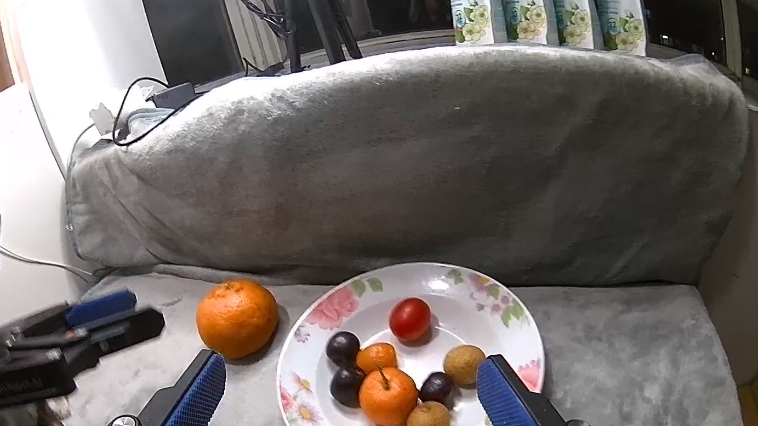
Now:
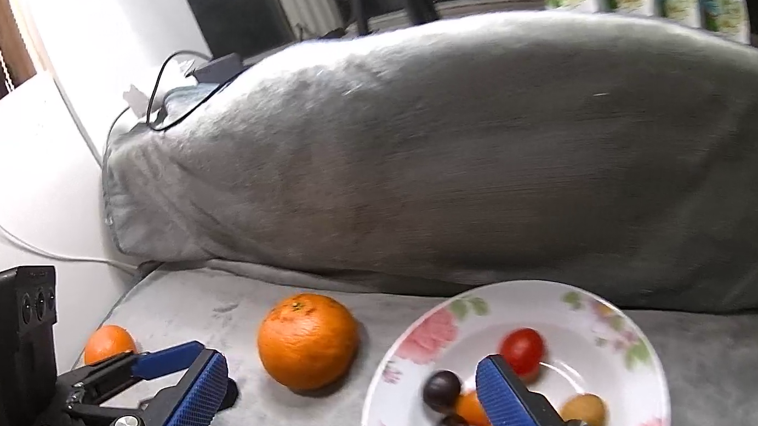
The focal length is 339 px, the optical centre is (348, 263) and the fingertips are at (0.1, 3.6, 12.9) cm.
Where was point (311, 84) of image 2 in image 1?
[244, 111]
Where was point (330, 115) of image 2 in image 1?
[256, 135]
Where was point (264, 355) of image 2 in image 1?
[201, 326]
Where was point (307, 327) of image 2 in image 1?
[235, 300]
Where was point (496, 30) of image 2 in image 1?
[381, 66]
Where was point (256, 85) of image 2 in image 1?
[204, 110]
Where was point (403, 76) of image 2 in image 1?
[310, 105]
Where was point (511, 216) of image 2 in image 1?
[395, 209]
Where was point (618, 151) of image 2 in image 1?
[479, 151]
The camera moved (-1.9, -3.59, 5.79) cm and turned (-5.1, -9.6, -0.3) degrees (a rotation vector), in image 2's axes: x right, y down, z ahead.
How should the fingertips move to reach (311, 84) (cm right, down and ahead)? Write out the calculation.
Match in image 1: (244, 111)
Lens distortion: too large to triangulate
Depth ≈ 18.5 cm
Right of the camera ≈ -2.3 cm
Down from the camera ≈ -10.9 cm
From the fingertips = (right, down, depth) − fingertips = (-2.3, -10.9, 18.5) − (0.1, 3.6, 12.9) = (-2.4, -14.5, 5.6) cm
Between the fingers? no
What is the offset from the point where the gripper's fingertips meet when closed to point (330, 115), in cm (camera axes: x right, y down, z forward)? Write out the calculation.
Match in image 1: (256, 135)
Lens distortion: too large to triangulate
Depth ≈ 18.6 cm
Right of the camera ≈ -1.1 cm
Down from the camera ≈ -8.8 cm
From the fingertips = (right, down, depth) − fingertips = (-1.1, -8.8, 18.6) − (0.1, 3.6, 12.9) = (-1.2, -12.4, 5.7) cm
Between the fingers? no
